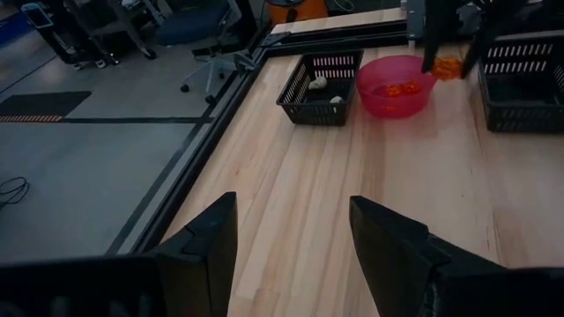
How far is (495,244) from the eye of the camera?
0.275 meters

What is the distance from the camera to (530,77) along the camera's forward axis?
41.1 centimetres

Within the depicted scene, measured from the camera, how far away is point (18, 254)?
1634mm

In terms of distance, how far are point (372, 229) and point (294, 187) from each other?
0.295m

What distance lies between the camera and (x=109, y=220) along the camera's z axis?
165.1cm

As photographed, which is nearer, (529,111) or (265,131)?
(529,111)

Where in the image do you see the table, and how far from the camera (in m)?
(427, 158), 0.364 m

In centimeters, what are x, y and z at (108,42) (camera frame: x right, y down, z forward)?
(-212.0, -143.4, 342.2)

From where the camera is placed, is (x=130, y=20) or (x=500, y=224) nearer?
(x=500, y=224)

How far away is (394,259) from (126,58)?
417.1cm

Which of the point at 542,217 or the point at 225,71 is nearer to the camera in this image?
the point at 542,217

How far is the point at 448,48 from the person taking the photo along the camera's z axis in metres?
0.514

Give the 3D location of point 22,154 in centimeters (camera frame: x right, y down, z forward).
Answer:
(-228.0, -5.6, 246.2)

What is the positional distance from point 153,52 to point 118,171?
79.49 inches

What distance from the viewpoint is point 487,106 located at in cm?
34.2

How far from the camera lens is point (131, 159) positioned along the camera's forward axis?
6.647 feet

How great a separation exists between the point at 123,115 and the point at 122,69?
1.135 m

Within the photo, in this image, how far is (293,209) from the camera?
14.24 inches
